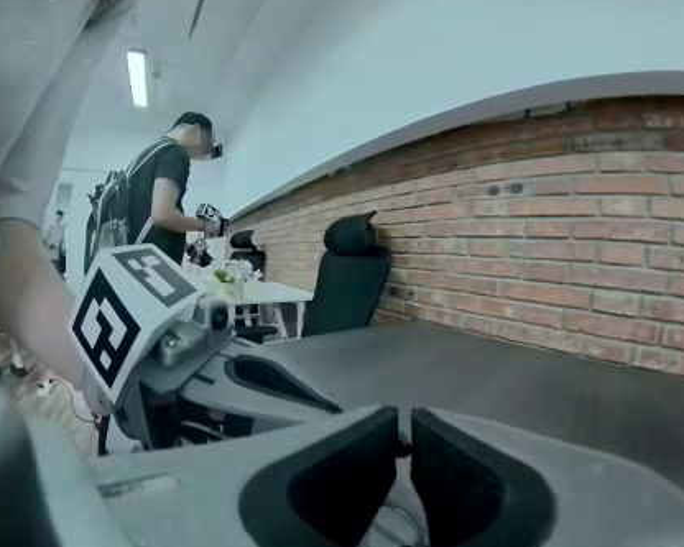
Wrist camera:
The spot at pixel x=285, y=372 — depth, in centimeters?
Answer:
Around 19.9 centimetres.
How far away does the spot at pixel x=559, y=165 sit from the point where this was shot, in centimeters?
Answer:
Around 47.3 centimetres.
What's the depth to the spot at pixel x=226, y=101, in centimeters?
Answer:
Around 288.3 centimetres.
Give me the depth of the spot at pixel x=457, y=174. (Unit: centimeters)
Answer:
Around 75.0 centimetres.
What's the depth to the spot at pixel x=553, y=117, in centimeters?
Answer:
Around 47.6 centimetres.
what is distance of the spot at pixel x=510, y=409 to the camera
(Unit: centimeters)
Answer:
Around 27.6 centimetres.
